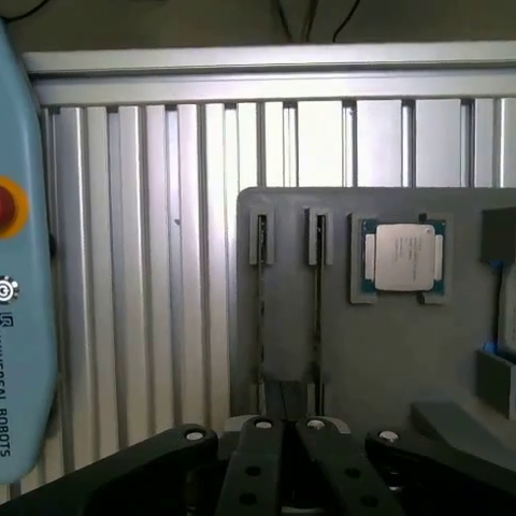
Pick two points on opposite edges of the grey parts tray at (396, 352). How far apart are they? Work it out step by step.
True span ≈ 17.2 cm
Edge pixels: (238, 303), (494, 319)
Span in pixels = √((494 - 238)² + (319 - 303)²) = 256 px
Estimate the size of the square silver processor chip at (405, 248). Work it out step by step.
True span ≈ 4.2 cm
Edge pixels: (405, 224), (405, 290)
Span in pixels = 290 - 224 = 66 px
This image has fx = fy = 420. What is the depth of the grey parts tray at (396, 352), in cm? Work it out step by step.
Distance from the camera = focal length · true span / span in pixels = 420 · 17.2 / 256 = 28.2 cm
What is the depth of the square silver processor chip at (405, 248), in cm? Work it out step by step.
Distance from the camera = focal length · true span / span in pixels = 420 · 4.2 / 66 = 26.7 cm
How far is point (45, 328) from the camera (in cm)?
25.6
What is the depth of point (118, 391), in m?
0.297
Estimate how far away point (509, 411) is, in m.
0.246
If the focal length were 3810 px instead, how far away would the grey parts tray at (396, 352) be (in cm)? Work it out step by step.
Distance from the camera = focal length · true span / span in pixels = 3810 · 17.2 / 256 = 256.0 cm
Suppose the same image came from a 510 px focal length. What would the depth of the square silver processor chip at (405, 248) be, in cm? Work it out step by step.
Distance from the camera = focal length · true span / span in pixels = 510 · 4.2 / 66 = 32.5 cm
